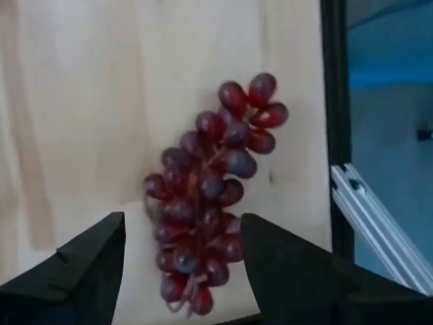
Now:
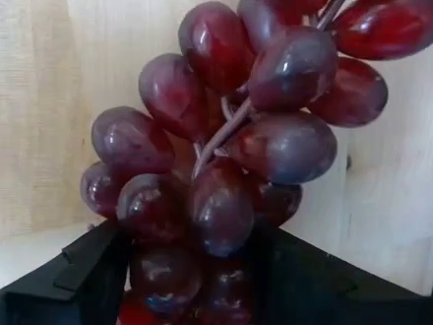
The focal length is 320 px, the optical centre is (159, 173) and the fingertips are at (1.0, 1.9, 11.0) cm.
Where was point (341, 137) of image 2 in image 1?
[260, 160]
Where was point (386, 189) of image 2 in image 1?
[291, 192]
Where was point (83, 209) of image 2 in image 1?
[146, 195]
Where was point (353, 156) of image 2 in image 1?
[273, 176]
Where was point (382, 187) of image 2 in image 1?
[289, 191]
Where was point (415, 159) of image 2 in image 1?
[302, 179]
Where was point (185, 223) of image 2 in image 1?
[198, 190]
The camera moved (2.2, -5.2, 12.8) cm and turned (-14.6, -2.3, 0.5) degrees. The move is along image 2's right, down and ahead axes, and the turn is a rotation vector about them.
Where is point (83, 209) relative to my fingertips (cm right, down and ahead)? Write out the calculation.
Match in image 1: (146, 195)
Lens distortion: small
With the camera's turn undone = (146, 195) rotated by (14.6, 2.3, -0.5) degrees = (159, 113)
Shift in y = 113 - 209 = -96 px
Pixels from centre = 113 - 173 = -60 px
Depth = (focal length * move down - pixels from centre * move ahead) / shift = (320 * (-5.2) - (-60) * 12.8) / (-96) = (-1664 - (-768)) / (-96) = -896 / (-96) = 9.3 cm
Right of the camera = (x - centre x) * depth / focal length = (83 - 159) * 9.3 / 320 = -2.2 cm
Down from the camera = (y - centre y) * depth / focal length = (209 - 173) * 9.3 / 320 = 1.0 cm
From the fingertips = (right, down, depth) - fingertips = (-2.2, 1.0, 9.3) - (1.0, 1.9, 11.0) = (-3.2, -0.9, -1.7) cm
Between the fingers? maybe
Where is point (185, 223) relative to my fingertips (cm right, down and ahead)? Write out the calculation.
Match in image 1: (198, 190)
Lens distortion: small
With the camera's turn undone = (198, 190) rotated by (14.6, 2.3, -0.5) degrees = (212, 107)
Shift in y = 107 - 223 = -116 px
Pixels from centre = 107 - 173 = -66 px
Depth = (focal length * move down - pixels from centre * move ahead) / shift = (320 * (-5.2) - (-66) * 12.8) / (-116) = (-1664 - (-844.8)) / (-116) = -819.2 / (-116) = 7.1 cm
Right of the camera = (x - centre x) * depth / focal length = (185 - 159) * 7.1 / 320 = 0.6 cm
Down from the camera = (y - centre y) * depth / focal length = (223 - 173) * 7.1 / 320 = 1.1 cm
From the fingertips = (right, down, depth) - fingertips = (0.6, 1.1, 7.1) - (1.0, 1.9, 11.0) = (-0.4, -0.8, -3.9) cm
Between the fingers? no
